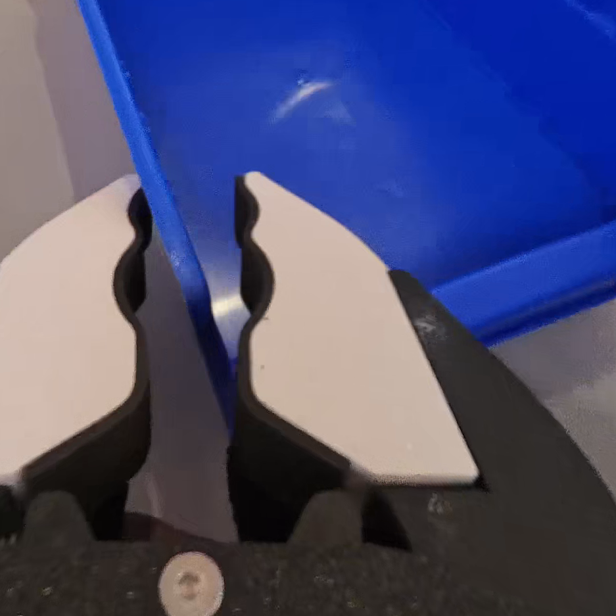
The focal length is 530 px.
The surface at (459, 540) and the surface at (391, 242) differ in depth, and the closer of them is the surface at (459, 540).
The surface at (323, 326) and the surface at (202, 381) differ in depth, and the closer of them is the surface at (323, 326).
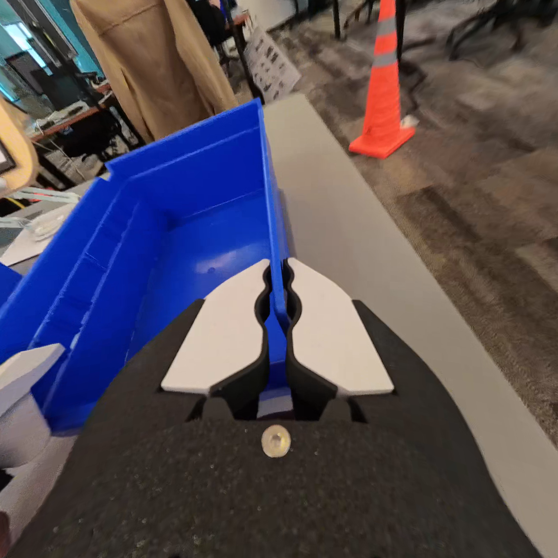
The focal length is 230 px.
The surface at (419, 119) and the orange cone at pixel (383, 90) differ in depth, and the closer of them is the orange cone at pixel (383, 90).
The surface at (503, 309) and the hanging beige coat at pixel (157, 66) differ in depth, and the closer of them is the surface at (503, 309).
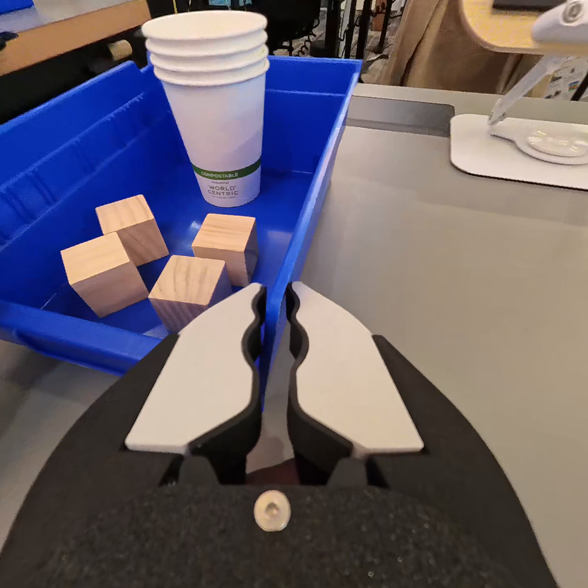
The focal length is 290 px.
The grey table at pixel (455, 299) and the surface at (1, 329) differ in depth, and the closer of them is the surface at (1, 329).
The surface at (124, 280) and the surface at (374, 415) differ in depth, and the closer of them is the surface at (374, 415).
